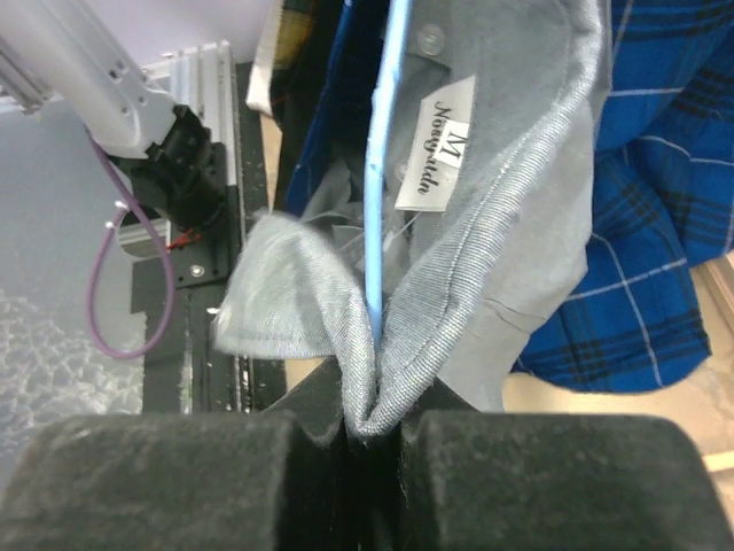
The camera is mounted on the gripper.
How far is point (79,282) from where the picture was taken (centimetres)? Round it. approximately 52 cm
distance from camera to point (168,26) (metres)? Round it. approximately 0.63 m
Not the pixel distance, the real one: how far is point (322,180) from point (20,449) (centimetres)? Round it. approximately 40 cm
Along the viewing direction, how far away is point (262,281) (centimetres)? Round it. approximately 13 cm
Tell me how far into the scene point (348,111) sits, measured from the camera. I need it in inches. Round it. approximately 17 in
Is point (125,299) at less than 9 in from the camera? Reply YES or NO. NO
